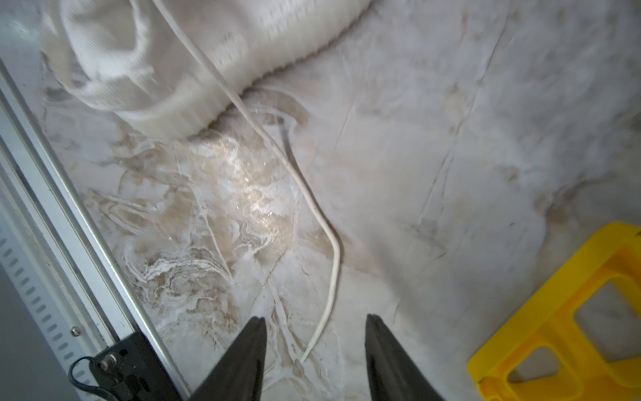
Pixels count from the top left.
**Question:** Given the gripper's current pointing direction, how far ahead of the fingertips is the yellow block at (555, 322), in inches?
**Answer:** 1.2 inches

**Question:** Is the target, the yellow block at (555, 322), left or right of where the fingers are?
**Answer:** right

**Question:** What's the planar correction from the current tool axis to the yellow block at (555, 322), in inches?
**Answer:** 5.8 inches right and 1.5 inches down

